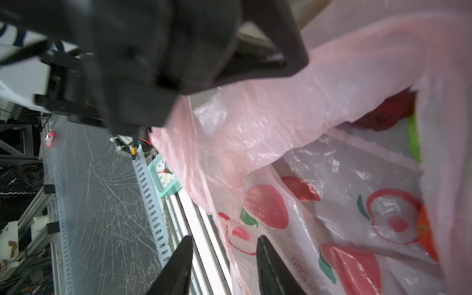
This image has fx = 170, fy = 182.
### Tell me the sideways distance I'd have to cover to line up with the pink plastic bag at [358, 234]. Report lengths in cm. No need to be exact.
Right 13 centimeters

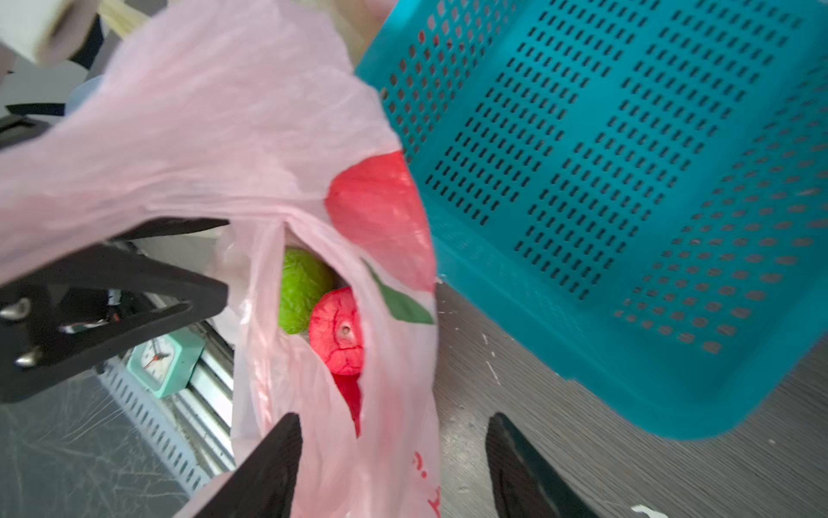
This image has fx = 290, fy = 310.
### Tell me the sideways distance I'd have to cover to line up with the green fruit at [308, 292]. Report lengths in cm. No need to be exact.
Left 8 centimeters

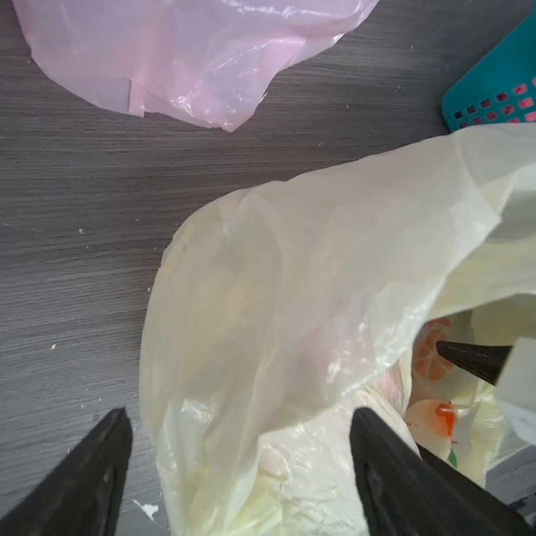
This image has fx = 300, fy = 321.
### Tell me the sideways distance I'd have to cover to line up with the bag at [187, 60]. Report lengths in cm. No need to be exact.
Left 3 centimeters

